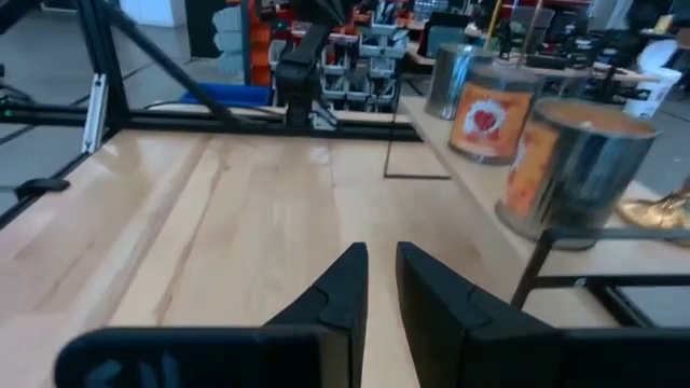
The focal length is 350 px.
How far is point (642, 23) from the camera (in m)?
3.37
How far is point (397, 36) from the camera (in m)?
2.30
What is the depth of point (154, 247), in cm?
43.0
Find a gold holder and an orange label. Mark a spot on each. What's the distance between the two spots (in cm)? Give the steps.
Gold holder: at (662, 215), depth ≈ 29.2 cm
Orange label: at (492, 109), depth ≈ 34.1 cm
Difference in the image plane ≈ 16.0 cm
Depth difference = 34.1 - 29.2 = 4.9 cm
Distance = √(difference in the image plane² + depth difference²) = √(16.0² + 4.9²) = 16.7 cm
